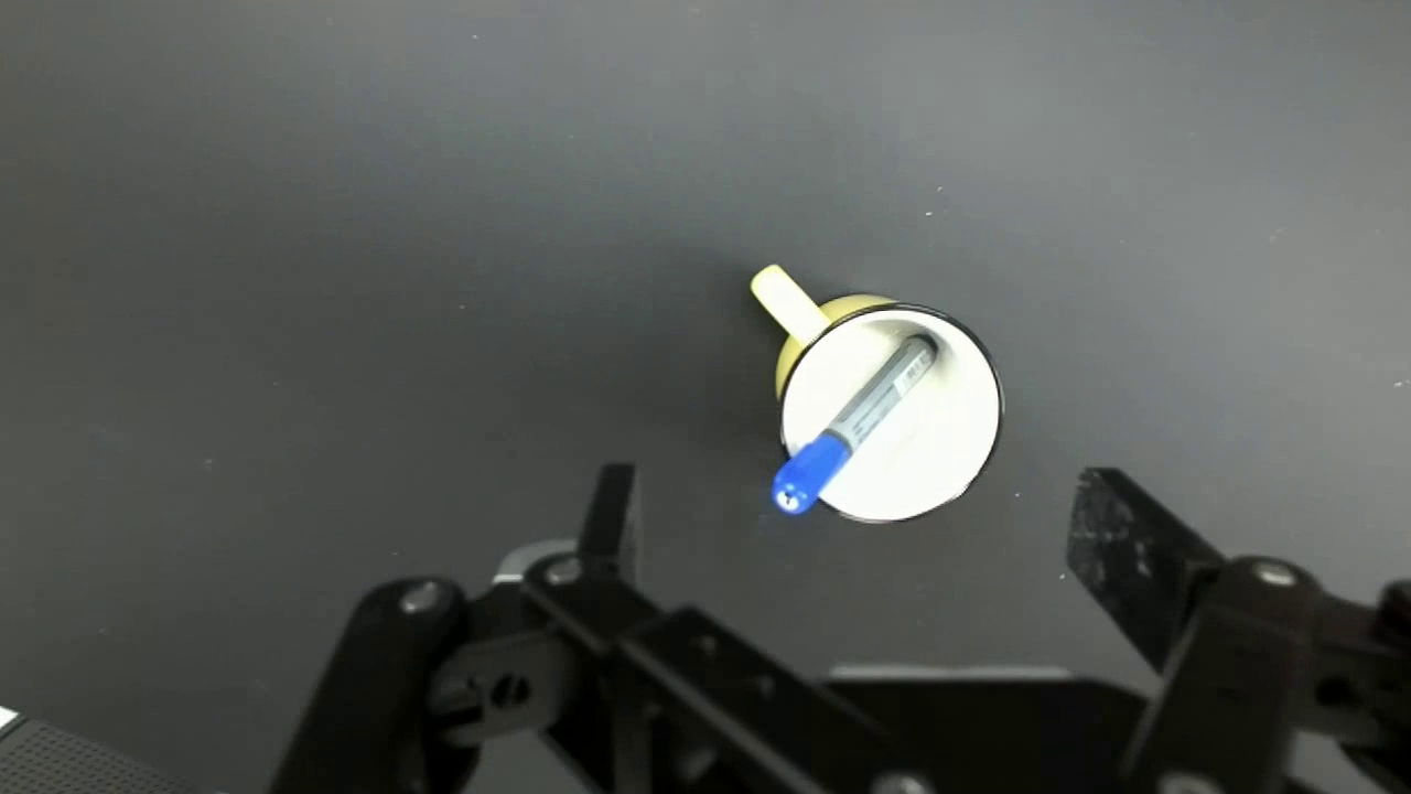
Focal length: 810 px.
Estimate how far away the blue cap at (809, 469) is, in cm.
36.1
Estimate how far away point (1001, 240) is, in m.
0.41
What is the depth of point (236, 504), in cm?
45.0
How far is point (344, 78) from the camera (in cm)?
39.5
